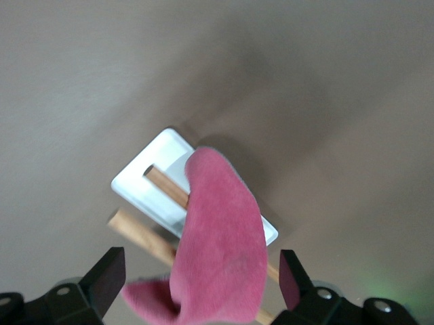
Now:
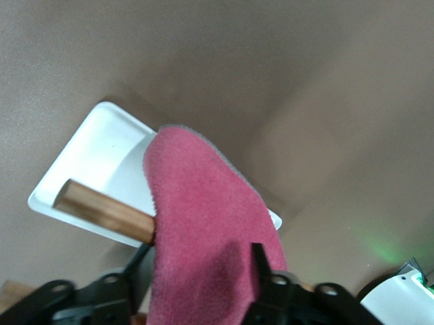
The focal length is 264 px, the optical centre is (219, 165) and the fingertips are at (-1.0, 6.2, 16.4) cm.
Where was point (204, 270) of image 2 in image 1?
[214, 230]
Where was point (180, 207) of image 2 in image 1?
[204, 192]
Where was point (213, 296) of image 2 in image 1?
[216, 247]
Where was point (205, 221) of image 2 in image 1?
[217, 203]
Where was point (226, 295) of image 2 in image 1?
[225, 248]
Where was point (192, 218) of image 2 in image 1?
[210, 199]
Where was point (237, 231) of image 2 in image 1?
[235, 216]
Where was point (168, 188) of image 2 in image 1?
[198, 181]
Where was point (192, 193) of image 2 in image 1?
[212, 186]
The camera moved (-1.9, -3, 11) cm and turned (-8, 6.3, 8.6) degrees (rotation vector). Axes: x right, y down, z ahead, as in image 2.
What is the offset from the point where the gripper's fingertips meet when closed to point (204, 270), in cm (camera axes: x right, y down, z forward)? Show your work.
In image 1: (214, 230)
Lens distortion: small
Without the rotation = (214, 230) rotated by (8, -6.3, -8.6) degrees = (192, 195)
Disparity in y = 195 - 270 = -75 px
Pixels from centre = 195 - 165 = 30 px
Depth = (focal length * move down - pixels from centre * move ahead) / disparity = (264 * (-3) - 30 * 11) / (-75) = (-792 - 330) / (-75) = -1122 / (-75) = 15.0 cm
Right of the camera = (x - centre x) * depth / focal length = (204 - 219) * 15.0 / 264 = -0.9 cm
Down from the camera = (y - centre y) * depth / focal length = (270 - 165) * 15.0 / 264 = 6.0 cm
From the fingertips = (right, down, depth) - fingertips = (-0.9, 6.0, 15.0) - (-1.0, 6.2, 16.4) = (0.1, -0.2, -1.4) cm
Between the fingers? yes
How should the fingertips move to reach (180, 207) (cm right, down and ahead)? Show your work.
In image 1: (204, 192)
Lens distortion: small
Without the rotation = (204, 192) rotated by (8, -6.3, -8.6) degrees = (176, 159)
Disparity in y = 159 - 207 = -48 px
Pixels from centre = 159 - 165 = -6 px
Depth = (focal length * move down - pixels from centre * move ahead) / disparity = (264 * (-3) - (-6) * 11) / (-48) = (-792 - (-66)) / (-48) = -726 / (-48) = 15.1 cm
Right of the camera = (x - centre x) * depth / focal length = (180 - 219) * 15.1 / 264 = -2.2 cm
Down from the camera = (y - centre y) * depth / focal length = (207 - 165) * 15.1 / 264 = 2.4 cm
From the fingertips = (right, down, depth) - fingertips = (-2.2, 2.4, 15.1) - (-1.0, 6.2, 16.4) = (-1.2, -3.8, -1.3) cm
Between the fingers? no
